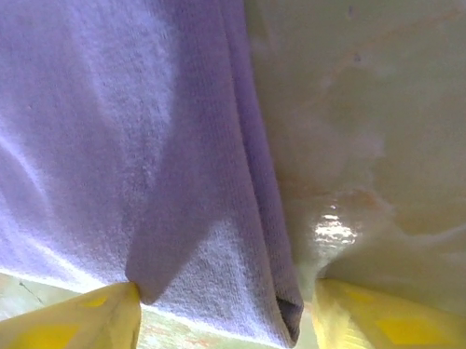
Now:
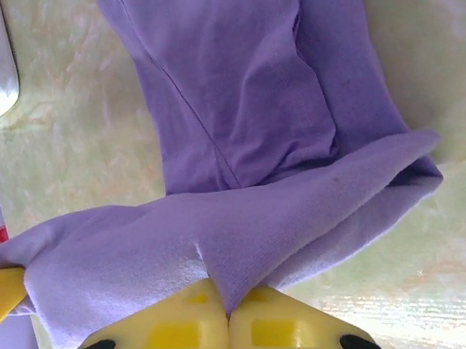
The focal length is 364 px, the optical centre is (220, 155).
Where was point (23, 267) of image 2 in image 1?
out of view
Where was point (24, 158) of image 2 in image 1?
out of view
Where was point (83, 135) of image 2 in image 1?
out of view
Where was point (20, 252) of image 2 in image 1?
out of view
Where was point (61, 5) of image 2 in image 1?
out of view
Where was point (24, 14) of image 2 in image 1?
out of view
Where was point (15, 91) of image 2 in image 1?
out of view
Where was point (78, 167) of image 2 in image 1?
out of view
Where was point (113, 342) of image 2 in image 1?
on the gripper
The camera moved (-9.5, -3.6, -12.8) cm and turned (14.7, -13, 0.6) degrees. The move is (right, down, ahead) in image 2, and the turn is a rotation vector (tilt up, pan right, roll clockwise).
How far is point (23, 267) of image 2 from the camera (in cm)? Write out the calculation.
Same point in image 1: out of view, so can't triangulate
Estimated depth ≈ 21.4 cm
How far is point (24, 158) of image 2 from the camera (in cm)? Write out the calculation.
Same point in image 1: out of view, so can't triangulate
Estimated depth ≈ 53.8 cm
